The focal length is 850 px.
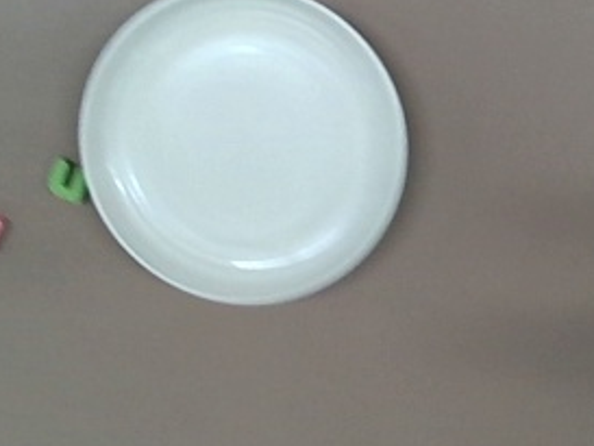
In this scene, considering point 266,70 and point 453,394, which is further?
point 453,394

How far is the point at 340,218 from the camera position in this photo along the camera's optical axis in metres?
0.54

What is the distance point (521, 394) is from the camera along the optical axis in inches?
22.00

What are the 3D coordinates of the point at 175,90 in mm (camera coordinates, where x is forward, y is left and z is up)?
(531, 75, 83)

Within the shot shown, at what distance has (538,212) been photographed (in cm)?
52.6

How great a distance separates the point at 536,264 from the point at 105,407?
1.017ft

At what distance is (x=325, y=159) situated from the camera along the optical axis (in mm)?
532

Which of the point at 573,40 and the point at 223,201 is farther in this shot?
the point at 223,201

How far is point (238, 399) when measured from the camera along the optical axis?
1.922ft

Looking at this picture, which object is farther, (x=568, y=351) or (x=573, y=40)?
(x=568, y=351)

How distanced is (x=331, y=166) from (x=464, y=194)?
0.283ft

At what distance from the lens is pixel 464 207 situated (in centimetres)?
53.2

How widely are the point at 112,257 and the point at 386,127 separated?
20.2cm

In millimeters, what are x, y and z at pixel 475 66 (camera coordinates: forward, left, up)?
(508, -110, 97)

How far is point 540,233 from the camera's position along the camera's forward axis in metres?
0.53

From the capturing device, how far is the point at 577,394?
1.820ft

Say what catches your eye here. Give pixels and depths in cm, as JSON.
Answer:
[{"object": "beige plate", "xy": [244, 142], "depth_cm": 53.6}]

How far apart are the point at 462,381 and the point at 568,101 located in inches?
7.81
